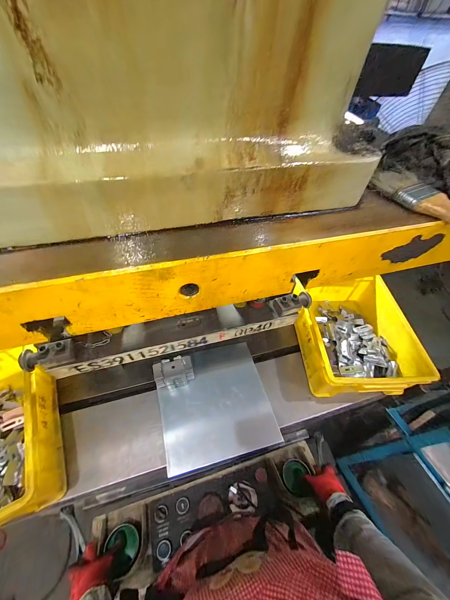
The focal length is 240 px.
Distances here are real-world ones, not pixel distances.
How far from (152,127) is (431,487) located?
4.104 feet

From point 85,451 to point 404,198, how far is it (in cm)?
74.3

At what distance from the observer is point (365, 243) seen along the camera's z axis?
0.290 m

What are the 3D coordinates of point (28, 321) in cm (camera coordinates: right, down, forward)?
(-19.2, 2.1, 23.2)

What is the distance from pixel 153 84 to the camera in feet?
0.605

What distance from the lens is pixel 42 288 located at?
0.206 meters

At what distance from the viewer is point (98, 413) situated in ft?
1.861

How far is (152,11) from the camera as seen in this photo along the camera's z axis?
0.512 ft

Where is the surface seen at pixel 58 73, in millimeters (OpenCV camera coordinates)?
(-117, -159, 166)

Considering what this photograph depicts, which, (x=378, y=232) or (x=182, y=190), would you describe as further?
(x=378, y=232)

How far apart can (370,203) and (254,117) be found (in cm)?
20.1

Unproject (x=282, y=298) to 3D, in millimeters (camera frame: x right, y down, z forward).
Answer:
(145, -4, 594)

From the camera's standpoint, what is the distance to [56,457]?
1.625 feet

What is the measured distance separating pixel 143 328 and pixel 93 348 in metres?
0.112

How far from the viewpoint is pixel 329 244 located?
270 mm

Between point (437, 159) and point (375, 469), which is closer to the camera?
point (437, 159)

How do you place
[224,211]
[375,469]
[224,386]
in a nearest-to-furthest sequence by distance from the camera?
[224,211], [224,386], [375,469]

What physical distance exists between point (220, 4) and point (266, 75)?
55mm

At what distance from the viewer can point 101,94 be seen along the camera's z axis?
0.181 metres

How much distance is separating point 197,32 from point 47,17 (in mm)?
94

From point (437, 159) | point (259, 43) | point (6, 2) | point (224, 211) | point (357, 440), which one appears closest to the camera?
point (6, 2)

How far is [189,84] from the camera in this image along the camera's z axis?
19.0cm

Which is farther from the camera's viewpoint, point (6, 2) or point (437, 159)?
point (437, 159)
